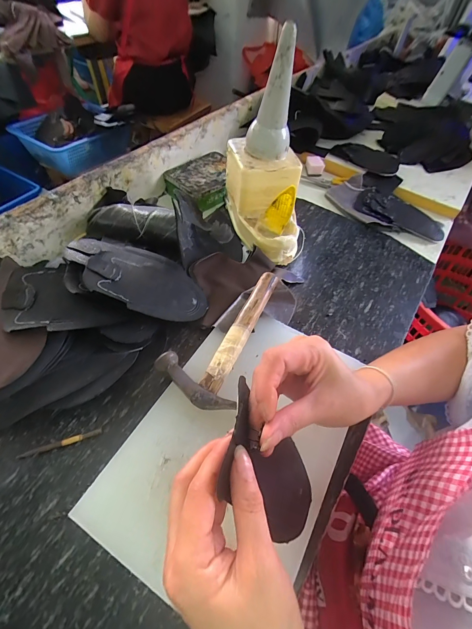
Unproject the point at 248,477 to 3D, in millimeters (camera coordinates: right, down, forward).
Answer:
(8, 100, 178)

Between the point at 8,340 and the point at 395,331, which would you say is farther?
the point at 395,331

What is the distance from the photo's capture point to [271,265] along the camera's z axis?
480mm

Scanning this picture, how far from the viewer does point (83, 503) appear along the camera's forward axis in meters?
0.27

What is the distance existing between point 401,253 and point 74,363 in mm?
553

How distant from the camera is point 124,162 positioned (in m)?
0.51

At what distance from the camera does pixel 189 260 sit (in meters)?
0.45

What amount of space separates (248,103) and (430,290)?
1.973 feet

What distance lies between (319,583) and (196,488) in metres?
0.29

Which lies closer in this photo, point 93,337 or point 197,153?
point 93,337

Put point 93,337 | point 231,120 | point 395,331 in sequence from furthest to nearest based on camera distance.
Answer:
point 231,120 → point 395,331 → point 93,337

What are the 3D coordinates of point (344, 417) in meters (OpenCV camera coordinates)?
(0.083, 0.079, 0.223)

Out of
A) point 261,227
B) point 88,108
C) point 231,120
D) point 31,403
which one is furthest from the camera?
point 88,108

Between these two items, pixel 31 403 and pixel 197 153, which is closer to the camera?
pixel 31 403

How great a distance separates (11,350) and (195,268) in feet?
0.82

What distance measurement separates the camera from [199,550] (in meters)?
0.15

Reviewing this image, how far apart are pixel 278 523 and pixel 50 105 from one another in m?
1.53

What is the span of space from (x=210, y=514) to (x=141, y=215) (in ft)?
1.42

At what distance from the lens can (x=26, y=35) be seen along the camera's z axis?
100.5 cm

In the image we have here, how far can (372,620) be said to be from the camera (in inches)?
8.33

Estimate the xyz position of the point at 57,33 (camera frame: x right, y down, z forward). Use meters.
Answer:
(-0.674, -1.059, 1.095)

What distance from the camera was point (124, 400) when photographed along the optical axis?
34.7 centimetres

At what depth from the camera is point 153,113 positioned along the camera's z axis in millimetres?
1427
